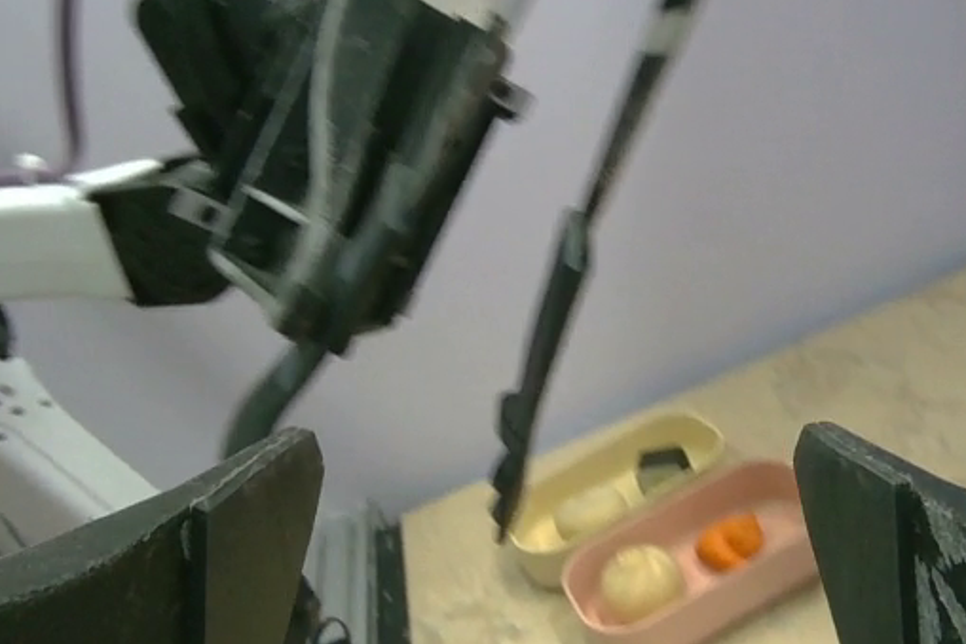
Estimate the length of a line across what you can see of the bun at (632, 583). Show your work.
Physical size ≈ 6.0 cm
Edge pixels: (598, 601), (676, 562)
Apparent size = √((676 - 598)² + (601 - 562)²) = 87 px
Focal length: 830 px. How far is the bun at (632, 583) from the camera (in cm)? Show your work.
Distance from the camera = focal length · physical size / apparent size = 830 · 6.0 / 87 = 57.2 cm
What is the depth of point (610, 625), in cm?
56.4
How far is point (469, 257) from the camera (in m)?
0.788
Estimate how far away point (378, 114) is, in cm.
23.3
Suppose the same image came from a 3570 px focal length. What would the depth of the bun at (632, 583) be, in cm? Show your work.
Distance from the camera = focal length · physical size / apparent size = 3570 · 6.0 / 87 = 246.2 cm
